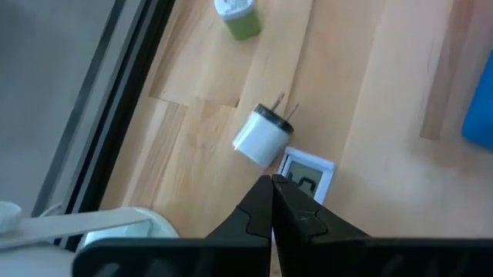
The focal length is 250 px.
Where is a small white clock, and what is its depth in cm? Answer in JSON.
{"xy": [305, 168], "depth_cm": 17.8}
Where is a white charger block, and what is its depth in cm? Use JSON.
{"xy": [263, 137], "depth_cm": 16.4}
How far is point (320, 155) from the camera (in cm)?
18.0
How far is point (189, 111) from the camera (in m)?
0.21
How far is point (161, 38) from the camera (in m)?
0.24
